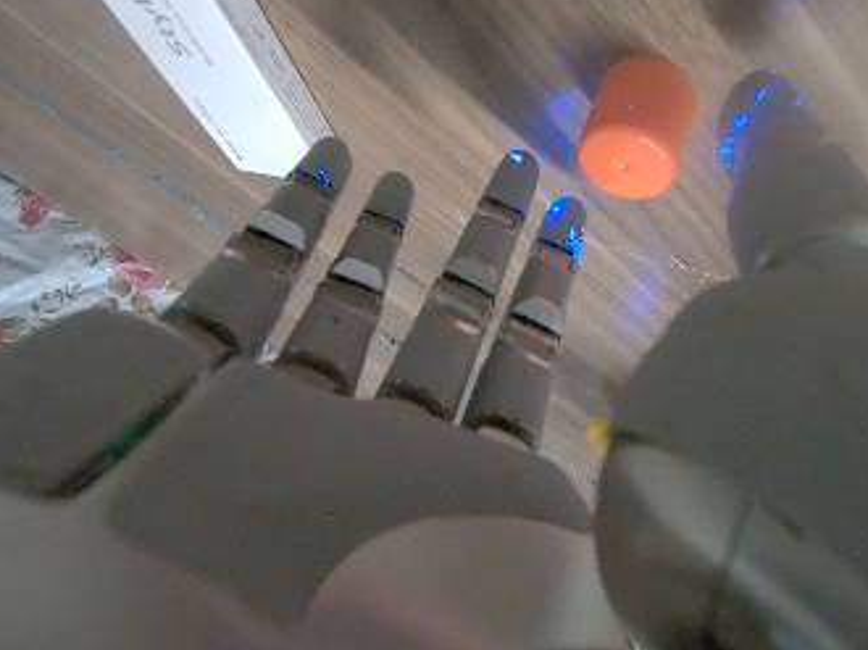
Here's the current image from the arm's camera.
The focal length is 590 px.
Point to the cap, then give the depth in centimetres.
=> 640,125, 14 centimetres
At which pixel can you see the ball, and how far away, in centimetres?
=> No ball in view.
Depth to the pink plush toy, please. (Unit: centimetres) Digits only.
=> Not in view.
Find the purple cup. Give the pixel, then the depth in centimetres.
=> Not in frame.
